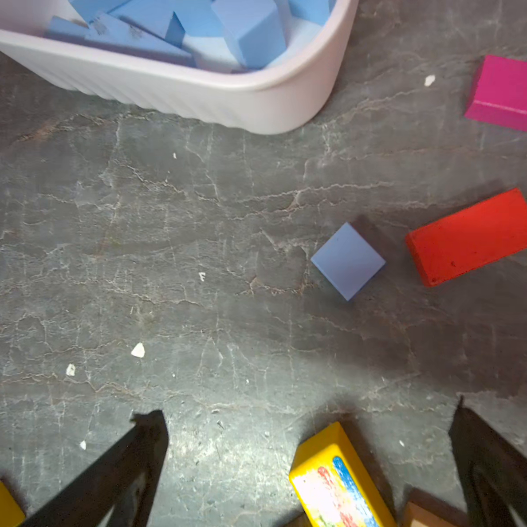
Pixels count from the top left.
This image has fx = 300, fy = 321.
Operator: Say whether the white plastic tub at 267,100 appears up or down from the blue block at 347,261 in the image.
A) down B) up
Robot: B
Operator: which way to slide the blue block at 347,261 so it lines up with the gripper, left or right in the photo?
A) left B) right
Robot: A
Operator: Moving the blue block at 347,261 horizontally to reach the white plastic tub at 267,100: right or left?
A) right B) left
Robot: B
